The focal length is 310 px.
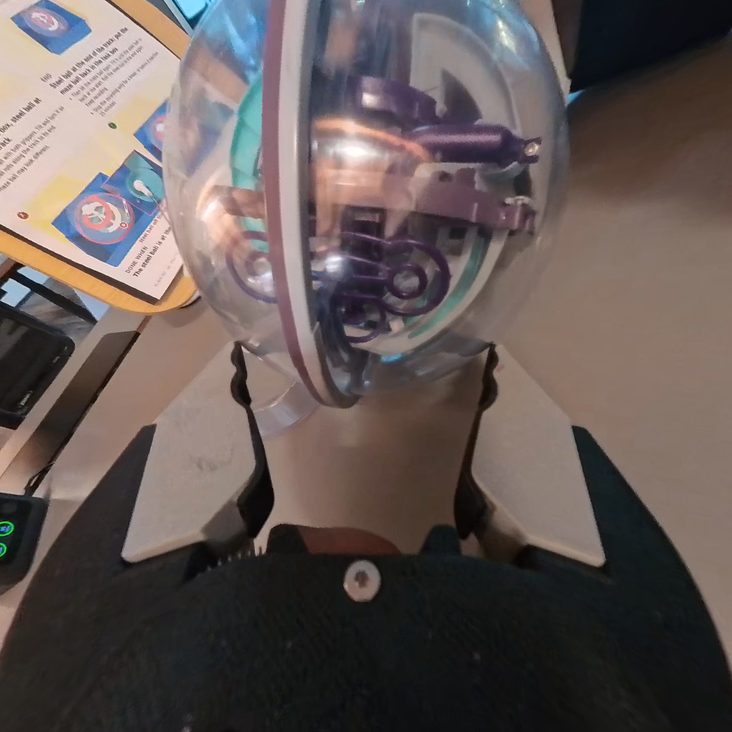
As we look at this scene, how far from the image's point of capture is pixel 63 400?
1.359ft

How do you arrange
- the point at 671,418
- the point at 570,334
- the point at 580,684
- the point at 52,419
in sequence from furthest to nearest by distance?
the point at 52,419 → the point at 570,334 → the point at 671,418 → the point at 580,684

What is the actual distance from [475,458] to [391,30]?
0.325 feet

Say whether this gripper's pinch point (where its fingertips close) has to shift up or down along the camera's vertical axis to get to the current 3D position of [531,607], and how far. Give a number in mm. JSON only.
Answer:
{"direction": "down", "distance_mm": 52}

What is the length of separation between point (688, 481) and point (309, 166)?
0.550 ft

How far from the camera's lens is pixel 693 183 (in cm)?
17.4

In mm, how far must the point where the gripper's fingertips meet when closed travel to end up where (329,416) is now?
77

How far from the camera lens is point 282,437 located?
21.5cm

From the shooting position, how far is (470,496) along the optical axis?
0.228 ft

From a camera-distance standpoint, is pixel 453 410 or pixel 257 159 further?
pixel 453 410

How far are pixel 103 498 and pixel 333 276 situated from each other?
0.07 metres

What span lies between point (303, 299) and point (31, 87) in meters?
0.43

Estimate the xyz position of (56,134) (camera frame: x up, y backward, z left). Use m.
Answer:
(0.214, -0.284, 0.286)

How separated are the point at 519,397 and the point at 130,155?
42.6 centimetres

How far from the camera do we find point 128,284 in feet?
0.96

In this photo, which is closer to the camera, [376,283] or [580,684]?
[580,684]

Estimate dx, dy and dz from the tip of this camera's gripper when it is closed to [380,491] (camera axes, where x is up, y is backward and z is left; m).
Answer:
(-0.083, -0.014, -0.008)

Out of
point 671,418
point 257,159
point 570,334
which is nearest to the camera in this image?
point 257,159

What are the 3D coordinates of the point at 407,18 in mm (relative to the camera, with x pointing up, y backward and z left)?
(78, -69, -9)

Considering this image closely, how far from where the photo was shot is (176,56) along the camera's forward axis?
0.36 meters

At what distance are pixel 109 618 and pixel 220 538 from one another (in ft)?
0.06

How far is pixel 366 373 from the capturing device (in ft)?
0.32

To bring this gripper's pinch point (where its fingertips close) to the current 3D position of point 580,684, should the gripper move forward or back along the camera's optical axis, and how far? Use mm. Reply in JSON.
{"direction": "back", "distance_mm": 112}

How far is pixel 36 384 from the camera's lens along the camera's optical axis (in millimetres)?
1630

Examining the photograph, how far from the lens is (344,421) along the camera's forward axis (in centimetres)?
19.9

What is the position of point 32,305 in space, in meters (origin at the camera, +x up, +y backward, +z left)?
(0.680, -3.433, 3.727)

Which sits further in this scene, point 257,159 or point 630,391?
point 630,391
